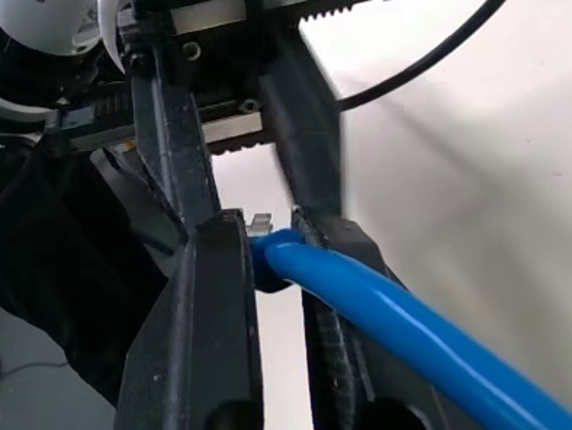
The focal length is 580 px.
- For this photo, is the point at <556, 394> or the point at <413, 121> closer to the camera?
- the point at <556, 394>
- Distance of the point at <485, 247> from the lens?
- about 246 millimetres
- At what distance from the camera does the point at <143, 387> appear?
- about 63 millimetres
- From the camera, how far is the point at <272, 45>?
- about 147 millimetres
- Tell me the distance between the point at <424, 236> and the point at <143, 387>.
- about 213 millimetres
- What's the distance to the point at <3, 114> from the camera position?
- about 277 millimetres
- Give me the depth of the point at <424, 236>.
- about 262 millimetres
